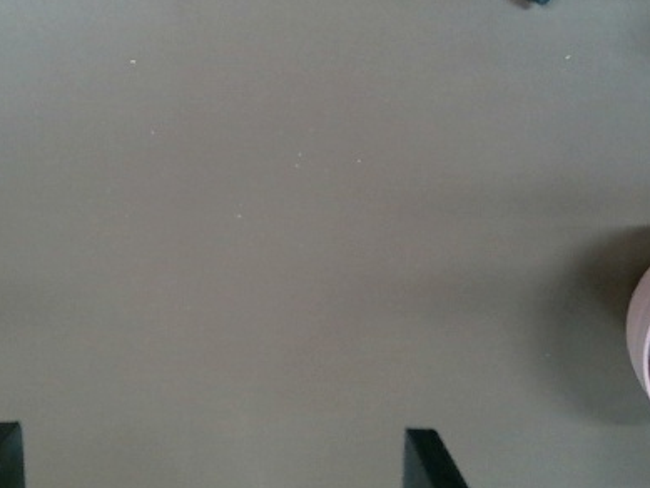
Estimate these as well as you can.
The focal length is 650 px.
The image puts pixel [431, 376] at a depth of 64.8 centimetres.
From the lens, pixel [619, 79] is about 57.6 centimetres away.
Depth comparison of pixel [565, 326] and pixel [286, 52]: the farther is pixel [565, 326].
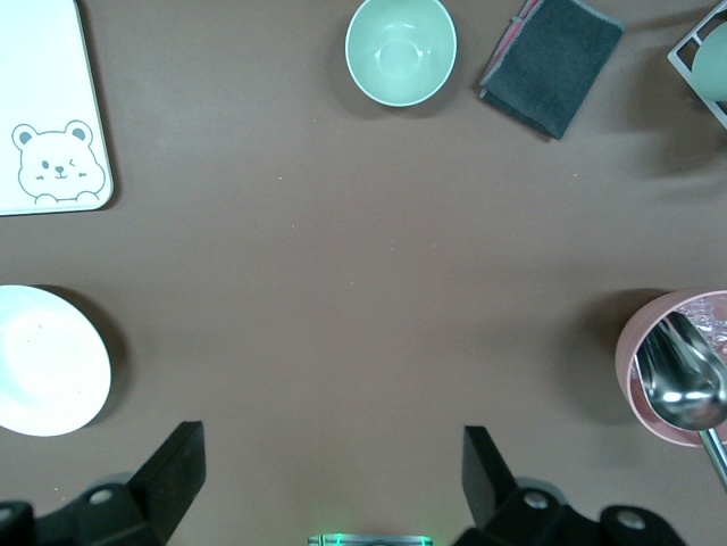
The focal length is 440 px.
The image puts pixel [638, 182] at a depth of 55.4 centimetres.
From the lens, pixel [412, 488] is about 66.6 centimetres away.
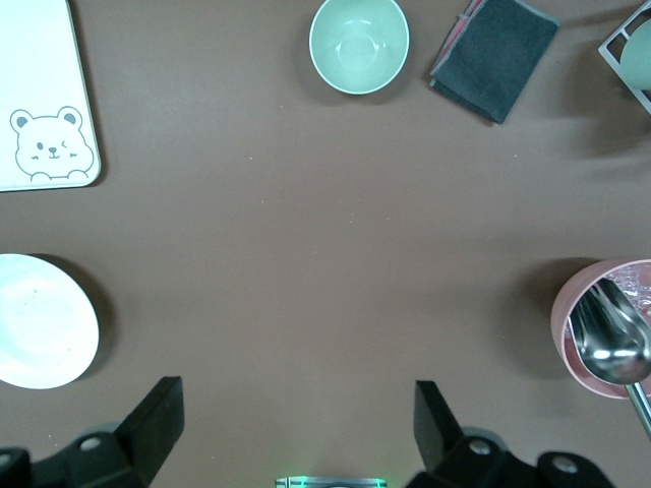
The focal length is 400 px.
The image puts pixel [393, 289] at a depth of 60.5 centimetres.
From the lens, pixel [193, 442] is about 68.2 centimetres away.
